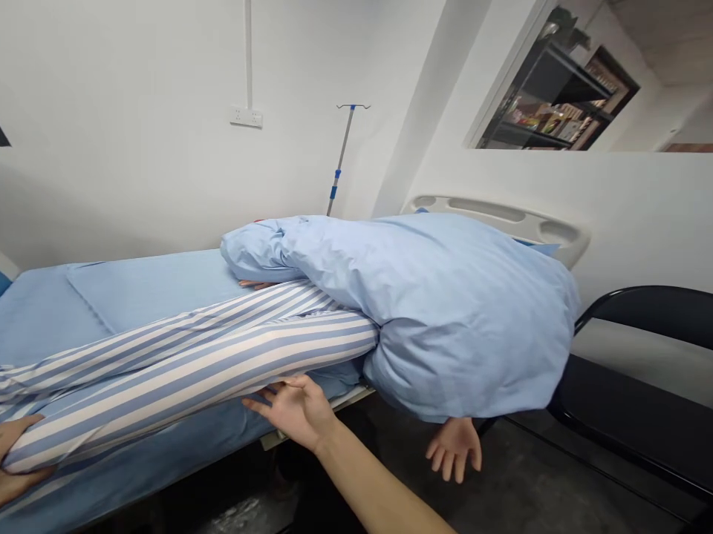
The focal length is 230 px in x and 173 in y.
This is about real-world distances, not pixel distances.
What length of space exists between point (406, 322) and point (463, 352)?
4.19 inches

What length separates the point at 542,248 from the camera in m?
1.023

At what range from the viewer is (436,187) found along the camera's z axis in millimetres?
1501

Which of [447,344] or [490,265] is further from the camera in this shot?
[490,265]

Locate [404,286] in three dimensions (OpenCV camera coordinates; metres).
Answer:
(0.085, 0.047, 0.467)

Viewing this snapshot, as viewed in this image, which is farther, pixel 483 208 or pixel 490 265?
pixel 483 208

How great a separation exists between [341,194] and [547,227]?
108.4cm

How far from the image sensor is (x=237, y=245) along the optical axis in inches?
27.21

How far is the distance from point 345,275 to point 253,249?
33.8 cm

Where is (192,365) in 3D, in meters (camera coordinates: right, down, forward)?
(-0.203, 0.163, 0.250)

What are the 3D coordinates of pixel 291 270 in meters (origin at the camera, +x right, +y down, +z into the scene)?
(-0.202, 0.012, 0.688)

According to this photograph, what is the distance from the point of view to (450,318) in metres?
0.439

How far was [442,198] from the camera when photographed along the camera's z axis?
151.0 centimetres

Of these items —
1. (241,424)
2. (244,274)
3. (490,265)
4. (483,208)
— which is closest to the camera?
(241,424)

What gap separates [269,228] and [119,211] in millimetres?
1313

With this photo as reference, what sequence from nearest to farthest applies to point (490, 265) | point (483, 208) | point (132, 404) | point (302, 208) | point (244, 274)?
point (132, 404) → point (490, 265) → point (244, 274) → point (483, 208) → point (302, 208)

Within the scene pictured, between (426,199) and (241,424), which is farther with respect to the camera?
(426,199)

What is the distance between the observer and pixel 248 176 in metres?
1.353

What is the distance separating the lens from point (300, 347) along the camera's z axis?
325 millimetres

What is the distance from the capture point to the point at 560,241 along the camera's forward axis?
4.209ft

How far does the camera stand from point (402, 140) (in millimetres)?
1352

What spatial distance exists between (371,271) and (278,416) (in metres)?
0.348

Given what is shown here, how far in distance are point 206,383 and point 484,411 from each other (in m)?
0.444
